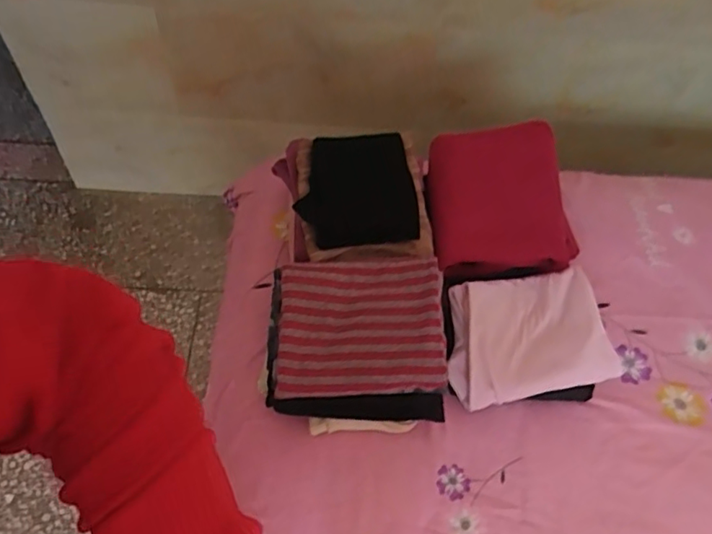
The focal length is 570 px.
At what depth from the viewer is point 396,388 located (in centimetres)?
69.5

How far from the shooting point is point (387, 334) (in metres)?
0.706

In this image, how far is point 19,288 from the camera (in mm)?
277

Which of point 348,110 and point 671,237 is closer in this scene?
point 671,237

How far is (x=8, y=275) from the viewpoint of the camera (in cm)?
27.9

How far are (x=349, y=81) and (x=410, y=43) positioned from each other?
0.479ft

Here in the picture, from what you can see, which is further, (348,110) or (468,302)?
(348,110)

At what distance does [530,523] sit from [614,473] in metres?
0.134

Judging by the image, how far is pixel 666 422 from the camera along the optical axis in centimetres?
80.1

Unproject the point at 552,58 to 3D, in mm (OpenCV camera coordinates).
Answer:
(397, -421, 1157)

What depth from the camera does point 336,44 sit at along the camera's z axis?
1083 millimetres

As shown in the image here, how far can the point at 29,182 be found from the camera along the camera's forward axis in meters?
1.509

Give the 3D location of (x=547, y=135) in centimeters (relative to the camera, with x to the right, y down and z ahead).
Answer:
(28.0, -19.2, 83.8)

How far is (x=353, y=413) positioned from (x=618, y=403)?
38.2 cm

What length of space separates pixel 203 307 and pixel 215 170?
34.3cm

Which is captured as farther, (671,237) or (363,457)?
(671,237)

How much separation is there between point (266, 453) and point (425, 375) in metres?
0.233

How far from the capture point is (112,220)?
1505 millimetres

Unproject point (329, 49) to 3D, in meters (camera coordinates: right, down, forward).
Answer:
(-0.051, -0.414, 1.094)

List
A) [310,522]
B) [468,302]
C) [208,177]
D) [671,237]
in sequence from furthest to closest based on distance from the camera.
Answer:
[208,177] → [671,237] → [468,302] → [310,522]

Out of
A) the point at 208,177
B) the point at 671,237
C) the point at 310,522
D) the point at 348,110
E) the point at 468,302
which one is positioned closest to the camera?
the point at 310,522

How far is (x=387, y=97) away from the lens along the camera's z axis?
3.982 ft

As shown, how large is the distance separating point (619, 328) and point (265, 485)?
565 mm
